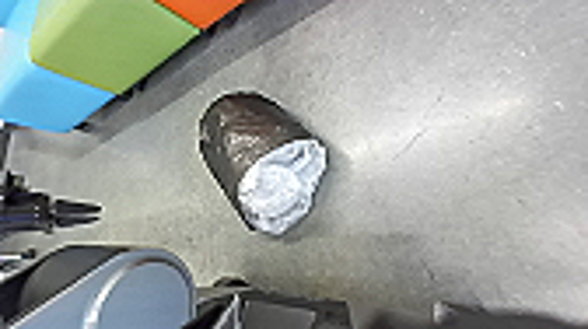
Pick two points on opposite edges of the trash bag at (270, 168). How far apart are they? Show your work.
Physical size ≈ 38.3 cm
Opposite edges: (210, 108), (311, 209)
Size in the image = sqrt((311 - 210)^2 + (209 - 108)^2) = 143 px
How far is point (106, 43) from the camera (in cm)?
113.1
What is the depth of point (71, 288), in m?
0.27
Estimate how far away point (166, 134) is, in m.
1.33
